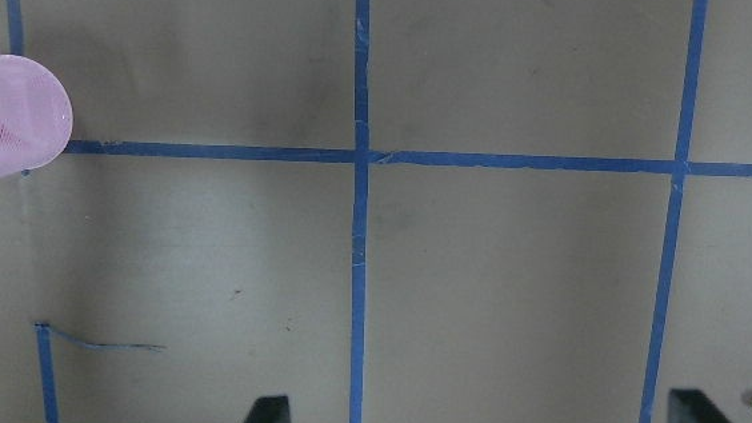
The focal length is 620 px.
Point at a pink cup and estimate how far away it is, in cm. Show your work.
Pixel: (34, 99)
Edge pixels: (35, 167), (36, 63)
Span in the image = √((36 - 35)² + (167 - 63)²) = 104 px
True span ≈ 7.3 cm
Depth = focal length · true span / span in the image = 620 · 7.3 / 104 = 43.5 cm
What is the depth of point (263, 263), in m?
0.478
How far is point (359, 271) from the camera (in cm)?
48.1
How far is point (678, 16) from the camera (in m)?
0.441
